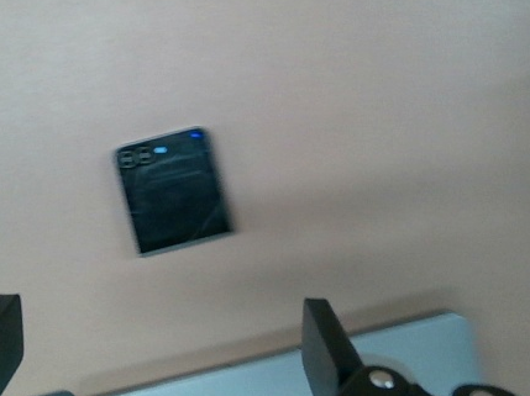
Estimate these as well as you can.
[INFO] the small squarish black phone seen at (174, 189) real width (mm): 72
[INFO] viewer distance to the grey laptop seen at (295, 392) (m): 0.353
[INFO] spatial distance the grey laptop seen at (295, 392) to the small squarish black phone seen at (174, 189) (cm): 17.6
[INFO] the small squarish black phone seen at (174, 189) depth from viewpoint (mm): 356
